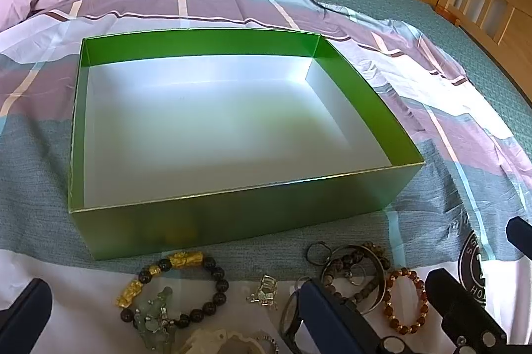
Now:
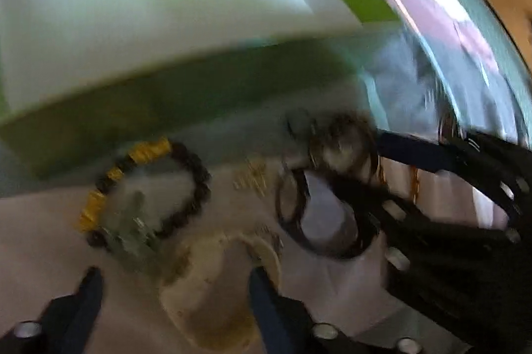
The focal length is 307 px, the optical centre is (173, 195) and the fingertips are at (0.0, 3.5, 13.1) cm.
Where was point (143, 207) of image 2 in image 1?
[170, 300]
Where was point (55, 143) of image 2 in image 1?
[114, 235]
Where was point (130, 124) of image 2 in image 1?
[175, 234]
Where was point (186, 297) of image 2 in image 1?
out of view
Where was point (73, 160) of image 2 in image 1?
[125, 252]
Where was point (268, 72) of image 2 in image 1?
[299, 203]
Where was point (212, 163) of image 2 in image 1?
[236, 277]
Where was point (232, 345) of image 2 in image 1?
out of view
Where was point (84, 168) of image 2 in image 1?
[132, 260]
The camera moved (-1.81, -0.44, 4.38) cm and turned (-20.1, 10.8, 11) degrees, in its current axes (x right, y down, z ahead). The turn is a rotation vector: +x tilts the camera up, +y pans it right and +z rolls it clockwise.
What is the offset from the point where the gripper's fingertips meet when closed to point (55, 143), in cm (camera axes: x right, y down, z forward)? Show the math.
In image 1: (114, 235)
Lens distortion: small
Without the rotation = (114, 235) rotated by (20.1, -10.8, -11) degrees = (49, 143)
Parallax in x = 49 - 55 = -6 px, too small to triangulate
Depth ≈ 13.7 cm
Right of the camera ≈ -5.6 cm
Down from the camera ≈ -2.5 cm
Offset = (right, down, depth) - fingertips = (-5.6, -2.5, 13.7) - (0.0, 3.5, 13.1) = (-5.6, -6.0, 0.6) cm
Between the fingers? no
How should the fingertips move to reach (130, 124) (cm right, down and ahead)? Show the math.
In image 1: (175, 234)
Lens distortion: too large to triangulate
Depth ≈ 15.3 cm
Right of the camera = (x - centre x) * depth / focal length = (130 - 173) * 15.3 / 307 = -2.1 cm
Down from the camera = (y - centre y) * depth / focal length = (124 - 195) * 15.3 / 307 = -3.5 cm
Offset = (right, down, depth) - fingertips = (-2.1, -3.5, 15.3) - (0.0, 3.5, 13.1) = (-2.1, -7.0, 2.2) cm
Between the fingers? no
